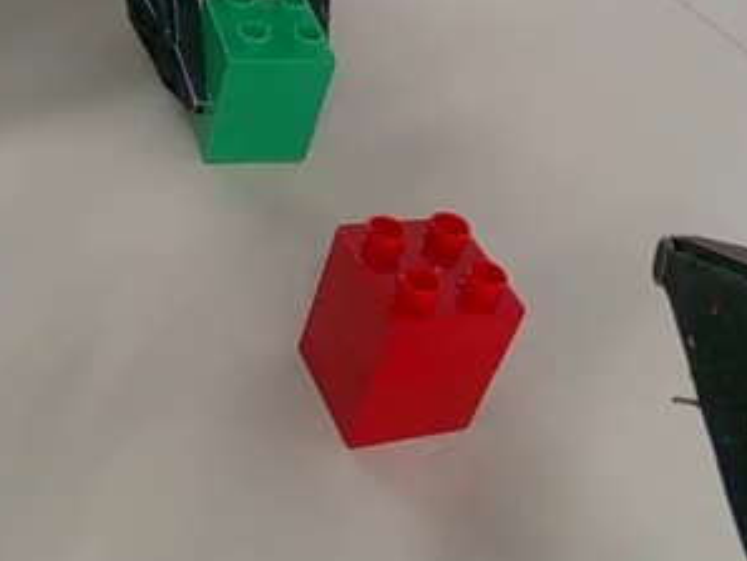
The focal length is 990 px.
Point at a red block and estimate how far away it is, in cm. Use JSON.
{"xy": [413, 318], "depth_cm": 19.2}
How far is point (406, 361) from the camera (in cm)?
19.8
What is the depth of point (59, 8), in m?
0.337
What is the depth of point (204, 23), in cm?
28.0
